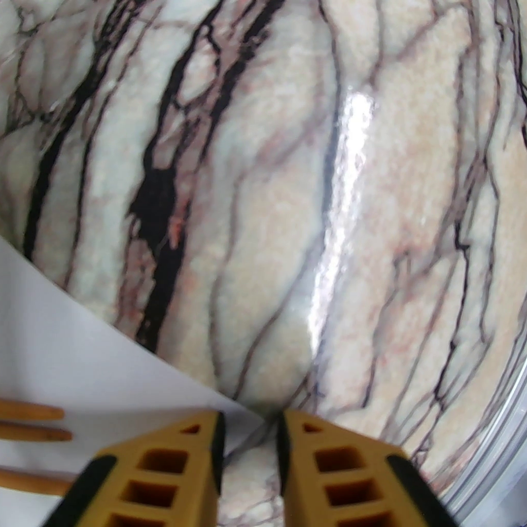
Question: To grab the white napkin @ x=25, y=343, do I steer left or right? Answer in a sentence.
Answer: Relative to my fingers, the white napkin is on my left.

Question: I want to point straight at the white napkin. In my camera view, up or down? Answer in a sentence.
Answer: Going by the hand-eye camera, the hand must shift toward the white napkin up.

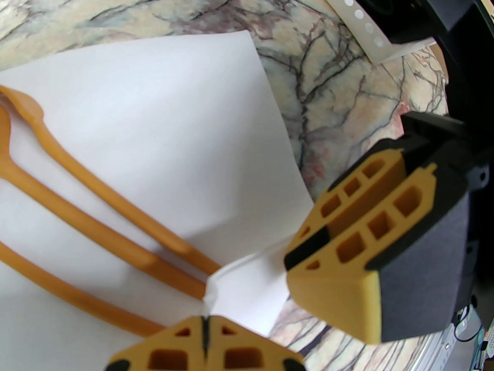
Question: I want to point straight at the white napkin @ x=176, y=121. In my camera view, up or down? Answer in a sentence.
Answer: Going by the hand-eye camera, the hand must shift toward the white napkin @ x=176, y=121 up.

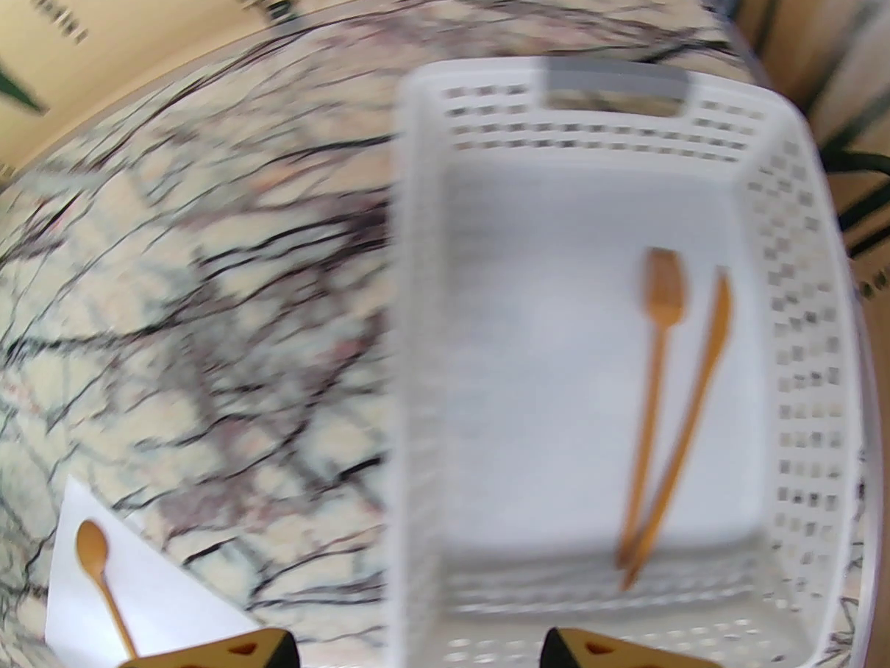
Question: I want to point straight at the white basket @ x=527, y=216. In my camera view, up or down? Answer in a sentence.
Answer: Going by the hand-eye camera, the hand must shift toward the white basket up.

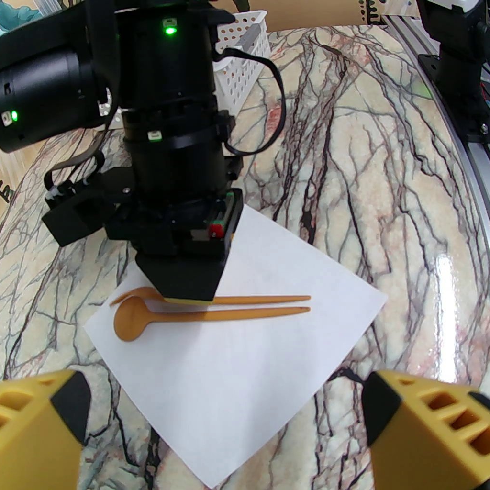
Question: I want to point straight at the napkin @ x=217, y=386. In my camera view, up or down? Answer in a sentence.
Answer: Going by the hand-eye camera, the hand must shift toward the napkin down.

